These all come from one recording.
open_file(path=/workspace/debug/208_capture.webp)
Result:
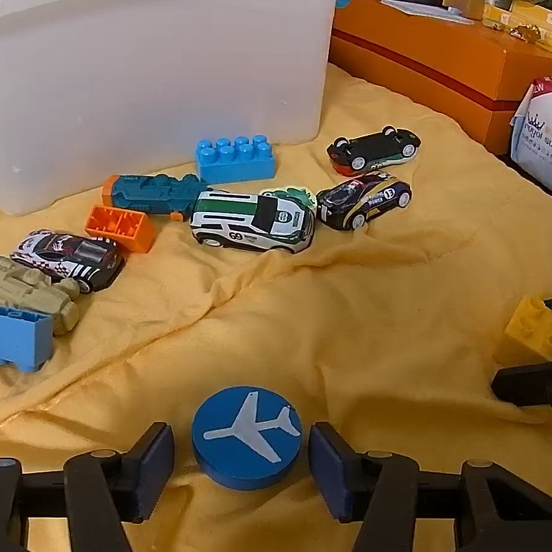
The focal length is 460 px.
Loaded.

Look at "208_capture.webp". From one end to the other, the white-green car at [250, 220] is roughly 6.0 cm.
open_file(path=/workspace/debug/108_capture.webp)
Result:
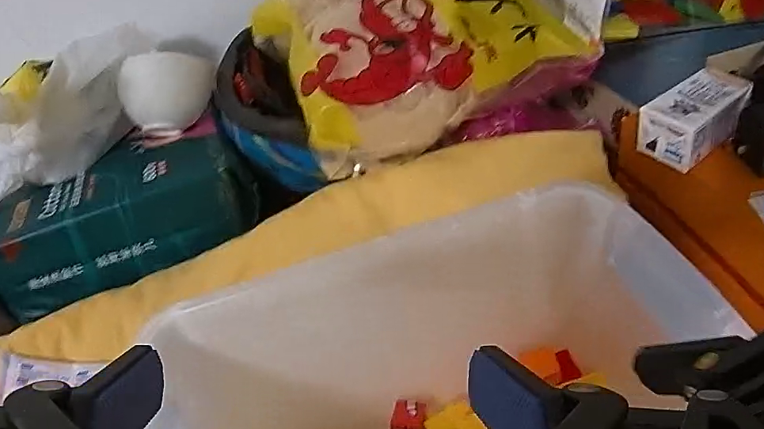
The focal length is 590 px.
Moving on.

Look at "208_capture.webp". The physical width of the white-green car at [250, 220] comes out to 2.6 cm.
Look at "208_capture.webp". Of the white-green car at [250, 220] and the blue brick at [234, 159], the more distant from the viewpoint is the blue brick.
